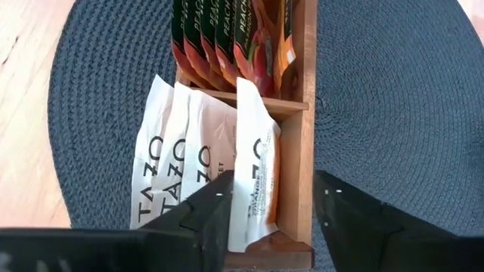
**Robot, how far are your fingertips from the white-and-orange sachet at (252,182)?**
1.2 centimeters

